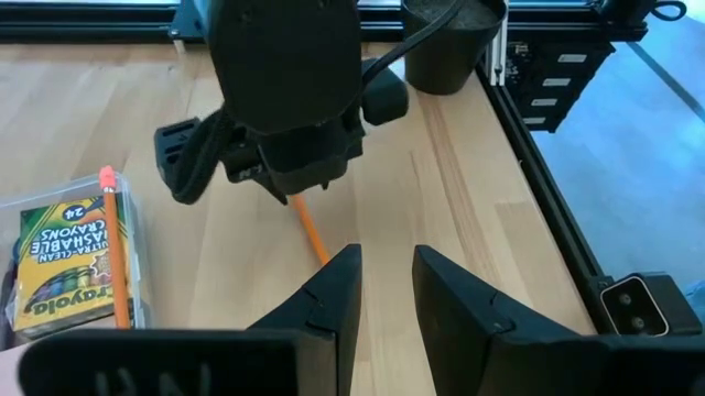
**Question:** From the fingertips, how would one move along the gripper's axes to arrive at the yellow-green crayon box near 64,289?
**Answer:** 0.215 m left, 0.088 m down, 0.114 m forward

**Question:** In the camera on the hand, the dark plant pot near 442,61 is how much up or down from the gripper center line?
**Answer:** 0.068 m up

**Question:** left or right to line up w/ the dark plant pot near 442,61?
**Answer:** Right

